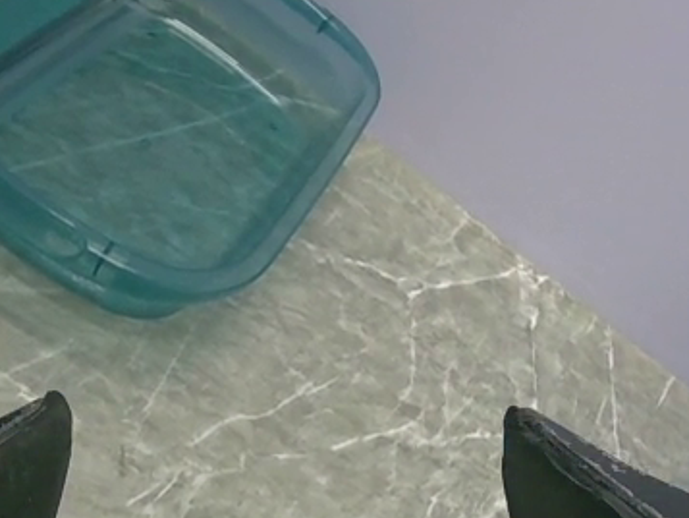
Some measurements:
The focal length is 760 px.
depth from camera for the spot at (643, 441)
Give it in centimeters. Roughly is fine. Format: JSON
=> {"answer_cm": 70}
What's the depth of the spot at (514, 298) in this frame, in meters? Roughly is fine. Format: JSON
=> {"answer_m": 0.72}
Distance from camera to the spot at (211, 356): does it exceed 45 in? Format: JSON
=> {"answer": false}
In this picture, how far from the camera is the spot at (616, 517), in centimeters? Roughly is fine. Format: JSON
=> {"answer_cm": 9}
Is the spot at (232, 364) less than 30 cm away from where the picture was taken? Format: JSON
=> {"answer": false}
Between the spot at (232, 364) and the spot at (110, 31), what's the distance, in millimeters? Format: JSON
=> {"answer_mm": 310}
